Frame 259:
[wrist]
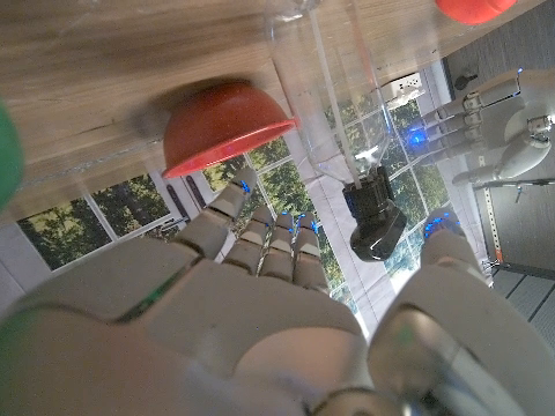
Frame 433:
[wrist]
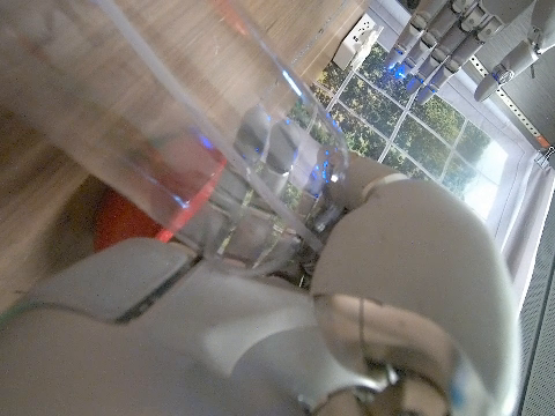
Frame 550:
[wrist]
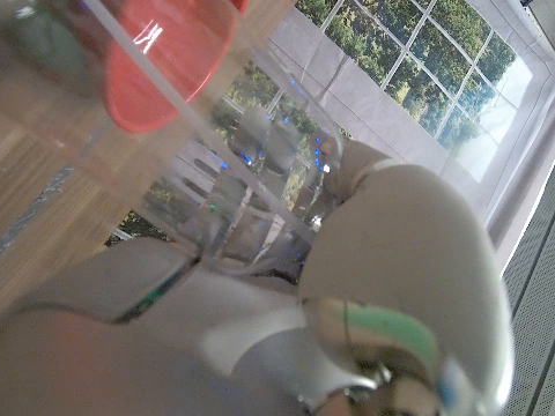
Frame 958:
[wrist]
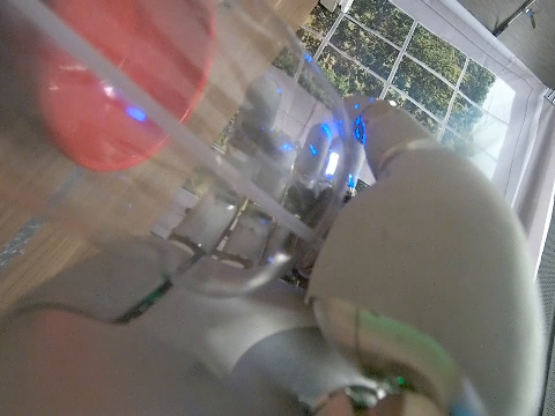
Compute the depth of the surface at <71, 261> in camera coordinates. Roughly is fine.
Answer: 0.36 m.
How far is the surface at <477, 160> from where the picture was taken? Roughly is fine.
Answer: 0.67 m.
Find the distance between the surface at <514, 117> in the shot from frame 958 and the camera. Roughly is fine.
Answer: 0.72 m.
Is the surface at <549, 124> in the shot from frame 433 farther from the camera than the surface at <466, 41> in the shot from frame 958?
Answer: Yes.
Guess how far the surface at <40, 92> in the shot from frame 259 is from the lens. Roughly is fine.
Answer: 0.18 m.
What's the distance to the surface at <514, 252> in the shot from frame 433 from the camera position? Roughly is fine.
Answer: 0.71 m.
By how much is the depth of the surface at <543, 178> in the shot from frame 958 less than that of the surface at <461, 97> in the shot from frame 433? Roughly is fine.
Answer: 0.13 m.
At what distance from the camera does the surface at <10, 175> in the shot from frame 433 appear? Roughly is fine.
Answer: 0.13 m.
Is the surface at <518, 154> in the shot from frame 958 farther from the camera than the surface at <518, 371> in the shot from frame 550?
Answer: No.
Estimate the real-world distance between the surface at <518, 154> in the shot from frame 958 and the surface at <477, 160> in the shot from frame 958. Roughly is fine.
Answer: 0.17 m.
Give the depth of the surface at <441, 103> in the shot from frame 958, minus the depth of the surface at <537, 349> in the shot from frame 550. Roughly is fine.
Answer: -0.26 m.
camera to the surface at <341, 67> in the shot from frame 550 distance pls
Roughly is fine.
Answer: 0.63 m.
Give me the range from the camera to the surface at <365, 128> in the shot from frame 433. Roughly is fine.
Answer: 0.72 m.
